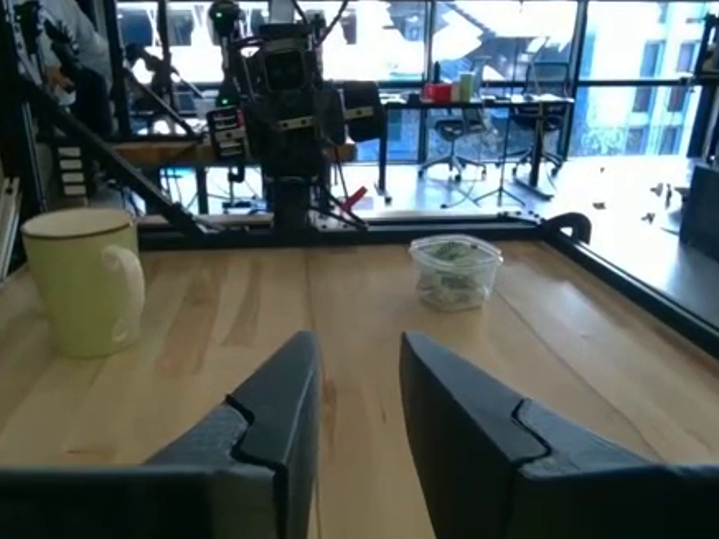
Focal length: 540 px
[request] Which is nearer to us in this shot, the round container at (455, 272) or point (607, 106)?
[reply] Closer: the round container at (455, 272)
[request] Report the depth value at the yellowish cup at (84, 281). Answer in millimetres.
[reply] The depth is 428 mm.
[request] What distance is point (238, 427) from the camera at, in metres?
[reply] 0.066 m or so.
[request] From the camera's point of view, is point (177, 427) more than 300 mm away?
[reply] yes
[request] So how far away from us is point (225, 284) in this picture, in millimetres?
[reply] Depth: 626 mm.
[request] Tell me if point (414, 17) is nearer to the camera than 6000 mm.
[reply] yes
